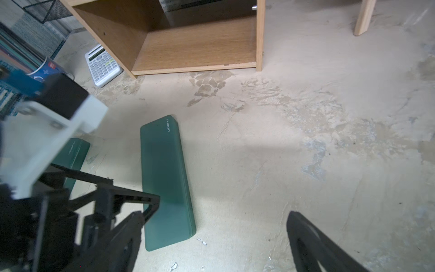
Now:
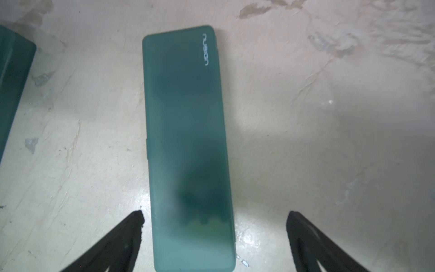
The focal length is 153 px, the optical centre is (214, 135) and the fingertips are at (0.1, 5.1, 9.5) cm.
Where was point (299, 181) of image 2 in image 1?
[228, 180]
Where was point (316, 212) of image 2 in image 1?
[241, 197]
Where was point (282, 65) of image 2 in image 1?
[210, 122]
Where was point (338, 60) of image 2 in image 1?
[237, 113]
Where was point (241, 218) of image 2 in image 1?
[198, 211]
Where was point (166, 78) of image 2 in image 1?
[151, 142]
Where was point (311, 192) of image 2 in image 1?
[236, 185]
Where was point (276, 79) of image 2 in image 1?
[208, 129]
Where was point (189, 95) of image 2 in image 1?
[161, 148]
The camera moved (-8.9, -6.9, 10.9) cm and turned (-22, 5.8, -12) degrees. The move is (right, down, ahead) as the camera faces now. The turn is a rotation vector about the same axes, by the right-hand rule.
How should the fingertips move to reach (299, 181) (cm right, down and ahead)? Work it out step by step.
In image 1: (228, 180)
Lens distortion: small
With the camera's turn undone = (228, 180) rotated by (22, -5.8, 12) degrees = (209, 121)
Disparity in x = 209 - 299 = -90 px
Pixels from centre = 209 - 214 = -5 px
Depth = (focal length * move right - pixels from centre * move ahead) / disparity = (153 * (-8.9) - (-5) * 10.9) / (-90) = (-1361.7 - (-54.5)) / (-90) = -1307.2 / (-90) = 14.5 cm
Right of the camera ≈ 8.0 cm
Down from the camera ≈ 4.1 cm
Offset = (right, down, depth) - fingertips = (8.0, 4.1, 14.5) - (0.1, 5.1, 9.5) = (7.9, -1.0, 5.0) cm
Is that point where the fingertips would close? no
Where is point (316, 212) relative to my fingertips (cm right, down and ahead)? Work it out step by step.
In image 1: (241, 197)
Lens distortion: small
With the camera's turn undone = (241, 197) rotated by (22, -5.8, 12) degrees = (217, 137)
Disparity in x = 217 - 316 = -99 px
Pixels from centre = 217 - 214 = 3 px
Depth = (focal length * move right - pixels from centre * move ahead) / disparity = (153 * (-8.9) - 3 * 10.9) / (-99) = (-1361.7 - 32.7) / (-99) = -1394.4 / (-99) = 14.1 cm
Right of the camera ≈ 9.4 cm
Down from the camera ≈ 6.6 cm
Offset = (right, down, depth) - fingertips = (9.4, 6.6, 14.1) - (0.1, 5.1, 9.5) = (9.3, 1.5, 4.6) cm
Is that point where the fingertips would close? no
